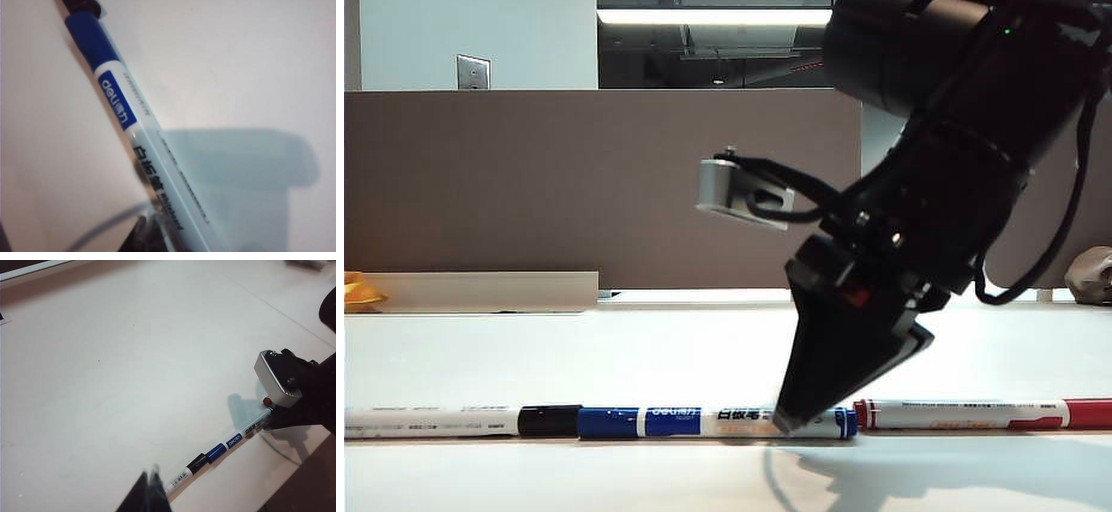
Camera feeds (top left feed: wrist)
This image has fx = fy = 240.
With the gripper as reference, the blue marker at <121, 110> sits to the left.
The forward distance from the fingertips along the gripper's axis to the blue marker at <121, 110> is 0.033 m.
